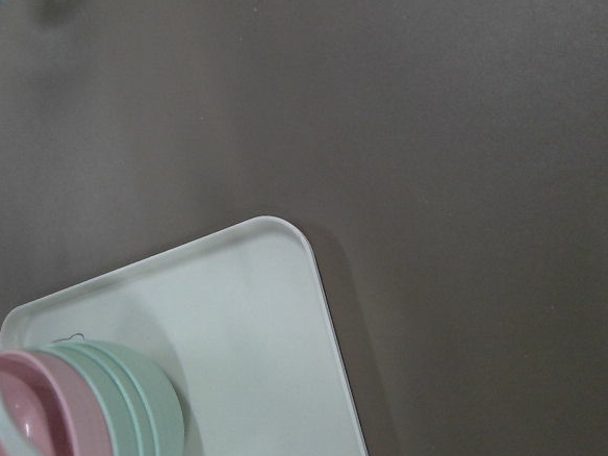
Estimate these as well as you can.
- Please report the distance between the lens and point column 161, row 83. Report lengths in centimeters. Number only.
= 36.8
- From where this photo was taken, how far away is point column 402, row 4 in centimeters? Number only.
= 29.2
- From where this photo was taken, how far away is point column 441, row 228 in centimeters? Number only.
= 27.7
